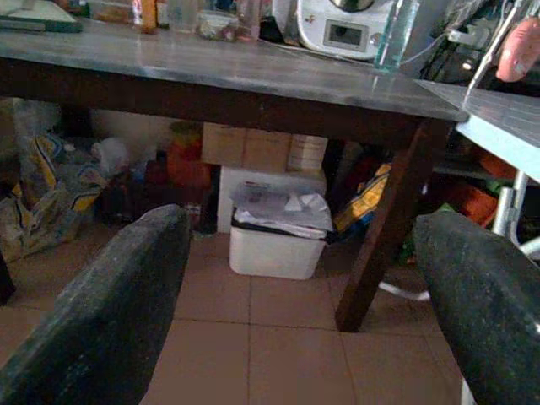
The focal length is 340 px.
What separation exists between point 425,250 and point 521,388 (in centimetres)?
3.6

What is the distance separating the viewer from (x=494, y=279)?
6.6 centimetres

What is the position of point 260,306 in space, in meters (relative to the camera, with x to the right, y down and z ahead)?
(-0.037, 0.338, 1.083)

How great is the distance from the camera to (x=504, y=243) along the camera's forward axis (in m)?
0.076

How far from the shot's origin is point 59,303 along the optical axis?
61mm

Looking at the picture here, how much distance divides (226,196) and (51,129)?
2.144 feet

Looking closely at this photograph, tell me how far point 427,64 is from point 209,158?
0.841 meters

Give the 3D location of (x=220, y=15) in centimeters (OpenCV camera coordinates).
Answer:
(-13.6, -48.8, 89.4)

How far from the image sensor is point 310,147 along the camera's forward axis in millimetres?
1226

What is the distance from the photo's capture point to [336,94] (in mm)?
598

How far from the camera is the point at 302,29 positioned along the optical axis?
93.6cm

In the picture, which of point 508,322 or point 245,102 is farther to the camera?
point 245,102

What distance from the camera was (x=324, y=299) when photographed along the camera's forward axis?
1.145 meters

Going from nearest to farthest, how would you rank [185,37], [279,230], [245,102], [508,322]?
[508,322], [245,102], [185,37], [279,230]

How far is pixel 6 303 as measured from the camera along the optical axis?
95.9 centimetres

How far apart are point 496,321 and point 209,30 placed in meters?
0.989

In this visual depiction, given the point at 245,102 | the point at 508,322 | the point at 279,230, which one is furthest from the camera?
the point at 279,230

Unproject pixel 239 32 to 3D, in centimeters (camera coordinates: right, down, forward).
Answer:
(-10.0, -51.1, 103.3)

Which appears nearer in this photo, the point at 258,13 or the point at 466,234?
the point at 466,234

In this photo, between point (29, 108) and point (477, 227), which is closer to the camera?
point (477, 227)

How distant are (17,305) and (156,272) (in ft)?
3.813

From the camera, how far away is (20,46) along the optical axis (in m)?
0.557

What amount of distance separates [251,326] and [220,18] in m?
0.871
